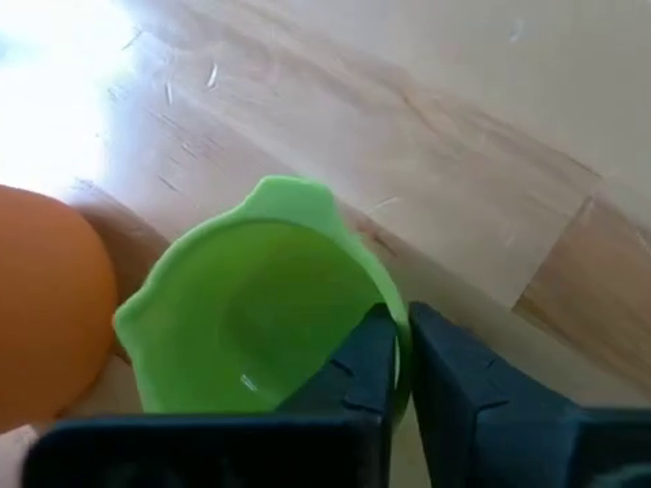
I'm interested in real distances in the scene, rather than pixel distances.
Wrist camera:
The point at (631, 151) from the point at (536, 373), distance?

2.6 inches.

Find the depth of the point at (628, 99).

4.4 inches.

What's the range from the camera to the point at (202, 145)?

6.1 inches.

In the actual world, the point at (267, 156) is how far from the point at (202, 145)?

1.0 inches.

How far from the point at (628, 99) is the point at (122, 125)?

6.5 inches.

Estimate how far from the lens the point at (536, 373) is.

4.6 inches.

